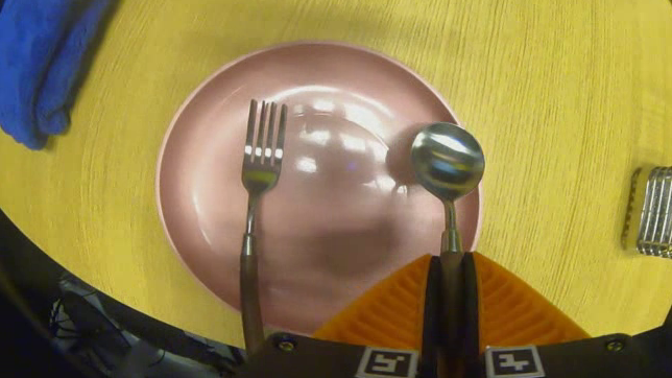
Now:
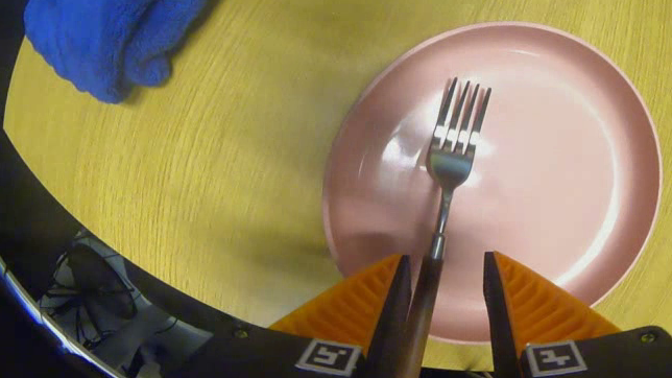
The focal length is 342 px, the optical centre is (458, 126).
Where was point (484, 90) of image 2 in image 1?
[280, 107]
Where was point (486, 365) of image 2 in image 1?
hidden
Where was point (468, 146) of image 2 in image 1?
[274, 160]
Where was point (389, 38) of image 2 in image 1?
[207, 71]
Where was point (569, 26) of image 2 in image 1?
[373, 31]
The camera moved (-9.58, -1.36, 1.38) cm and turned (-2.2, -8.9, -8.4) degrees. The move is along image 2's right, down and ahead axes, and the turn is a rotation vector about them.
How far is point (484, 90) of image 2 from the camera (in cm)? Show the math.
In image 1: (280, 107)
Lens distortion: too large to triangulate
Depth by eye ≈ 20.3 cm
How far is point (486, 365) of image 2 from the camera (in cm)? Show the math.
In image 1: hidden, so can't triangulate
Depth by eye ≈ 21.0 cm
